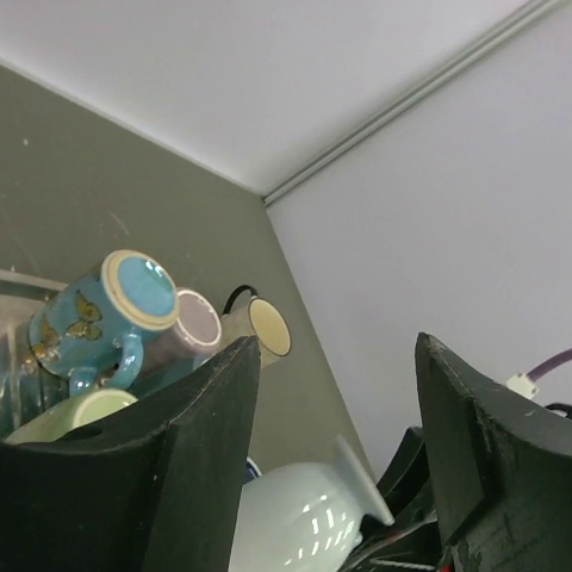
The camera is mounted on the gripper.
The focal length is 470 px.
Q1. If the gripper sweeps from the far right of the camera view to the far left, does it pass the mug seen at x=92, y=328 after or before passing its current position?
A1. after

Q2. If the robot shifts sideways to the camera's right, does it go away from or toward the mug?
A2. away from

